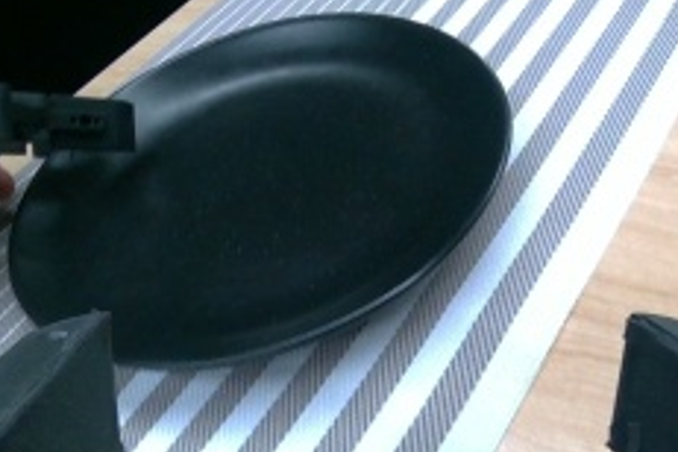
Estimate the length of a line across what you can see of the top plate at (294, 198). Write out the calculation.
Real span: about 20.3 cm
Opposite edges: (17, 295), (500, 88)
Span in pixels = sqrt((500 - 17)^2 + (295 - 88)^2) = 525 px
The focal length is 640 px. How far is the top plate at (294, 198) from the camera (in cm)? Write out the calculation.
Depth = focal length * real span / span in pixels = 640 * 20.3 / 525 = 24.7 cm
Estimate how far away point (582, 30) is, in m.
0.300
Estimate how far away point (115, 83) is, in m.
0.396
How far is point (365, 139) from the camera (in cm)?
27.9
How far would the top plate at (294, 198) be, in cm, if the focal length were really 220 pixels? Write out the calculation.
Depth = focal length * real span / span in pixels = 220 * 20.3 / 525 = 8.5 cm
